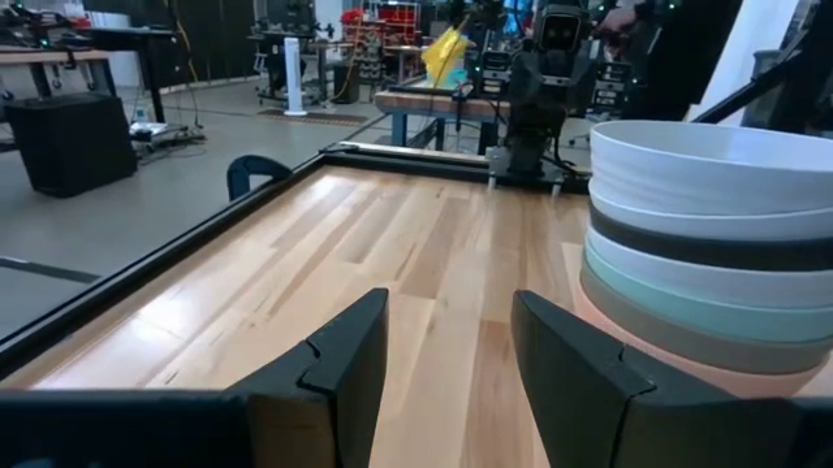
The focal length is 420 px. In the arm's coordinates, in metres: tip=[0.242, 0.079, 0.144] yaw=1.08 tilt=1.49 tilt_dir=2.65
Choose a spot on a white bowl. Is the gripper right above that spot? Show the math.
White bowl: pixel (678, 168)
Spot straight below the gripper: below the image
Offset right in the image ≈ 0.117 m
Offset up in the image ≈ 0.111 m
Image right, in the arm's axes = (cos(yaw), sin(yaw)) = (cos(1.08), sin(1.08)) = (0.471, 0.882)
Image up, in the arm's axes = (-sin(yaw), cos(yaw)) = (-0.882, 0.471)
Move = offset right × image right + offset up × image up = 0.117 × (0.471, 0.882) + 0.111 × (-0.882, 0.471) = (-0.043, 0.155) m
Goal = tip + move = (0.242, 0.079) + (-0.043, 0.155) = (0.199, 0.234) m
Distance to move = √((-0.043)² + 0.155²) = 0.161 m
Lined up (within 0.02 m)? 0.161 ≥ 0.02, so no
